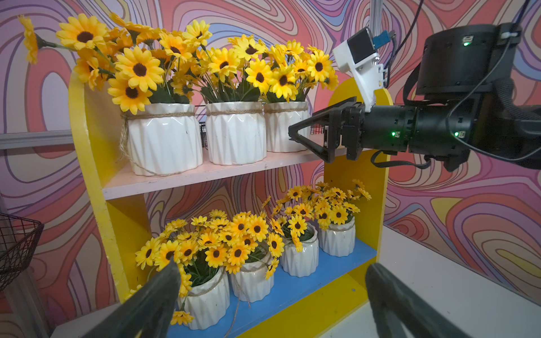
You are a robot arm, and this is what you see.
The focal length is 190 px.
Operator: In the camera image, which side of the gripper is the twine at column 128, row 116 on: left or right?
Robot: left
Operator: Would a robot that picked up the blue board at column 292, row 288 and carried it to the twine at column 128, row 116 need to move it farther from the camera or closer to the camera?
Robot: closer
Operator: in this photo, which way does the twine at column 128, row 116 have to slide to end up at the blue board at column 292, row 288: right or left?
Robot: right
